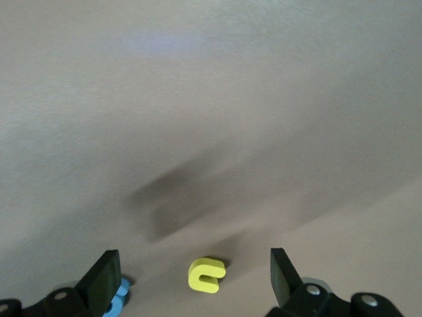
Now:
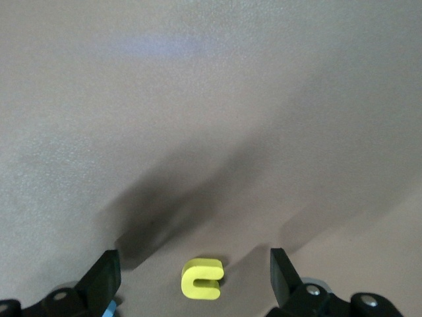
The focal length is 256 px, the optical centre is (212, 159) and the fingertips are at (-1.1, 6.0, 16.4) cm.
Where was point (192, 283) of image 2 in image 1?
[198, 278]
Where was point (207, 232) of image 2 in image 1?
[211, 230]
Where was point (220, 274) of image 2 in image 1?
[222, 273]
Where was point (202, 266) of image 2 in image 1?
[206, 265]
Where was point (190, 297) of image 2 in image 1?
[194, 289]
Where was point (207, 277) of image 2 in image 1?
[211, 274]
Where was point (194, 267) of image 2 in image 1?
[201, 266]
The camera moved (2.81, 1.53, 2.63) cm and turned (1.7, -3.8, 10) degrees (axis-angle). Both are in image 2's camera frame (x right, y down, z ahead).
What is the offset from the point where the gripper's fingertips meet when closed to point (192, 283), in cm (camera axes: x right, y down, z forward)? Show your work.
In image 1: (198, 278)
Lens distortion: small
Without the rotation = (198, 278) rotated by (-1.7, 3.8, -10) degrees = (237, 287)
Parallax in x = 237 − 192 = 45 px
Pixels from centre = 237 − 212 = 25 px
Depth = (focal length × move right − pixels from centre × move ahead) ÷ parallax = (256 × 2.81 − 25 × 2.63) ÷ 45 = (719.36 − 65.75) ÷ 45 = 653.61 ÷ 45 = 14.5 cm
Right of the camera = (x − centre x) × depth ÷ focal length = (192 − 212) × 14.5 ÷ 256 = -1.1 cm
Down from the camera = (y − centre y) × depth ÷ focal length = (283 − 159) × 14.5 ÷ 256 = 7.0 cm
Offset = (right, down, depth) − fingertips = (-1.1, 7.0, 14.5) − (-1.1, 6.0, 16.4) = (0.0, 1.0, -1.9) cm
Is that point where the fingertips would close? yes
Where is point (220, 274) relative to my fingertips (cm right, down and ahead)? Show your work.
In image 1: (222, 273)
Lens distortion: small
Without the rotation = (222, 273) rotated by (-1.7, 3.8, -10) degrees = (260, 278)
Parallax in x = 260 − 220 = 40 px
Pixels from centre = 260 − 212 = 48 px
Depth = (focal length × move right − pixels from centre × move ahead) ÷ parallax = (256 × 2.81 − 48 × 2.63) ÷ 40 = (719.36 − 126.24) ÷ 40 = 593.12 ÷ 40 = 14.8 cm
Right of the camera = (x − centre x) × depth ÷ focal length = (220 − 212) × 14.8 ÷ 256 = 0.5 cm
Down from the camera = (y − centre y) × depth ÷ focal length = (274 − 159) × 14.8 ÷ 256 = 6.6 cm
Offset = (right, down, depth) − fingertips = (0.5, 6.6, 14.8) − (-1.1, 6.0, 16.4) = (1.6, 0.6, -1.6) cm
Is that point where the fingertips would close? yes
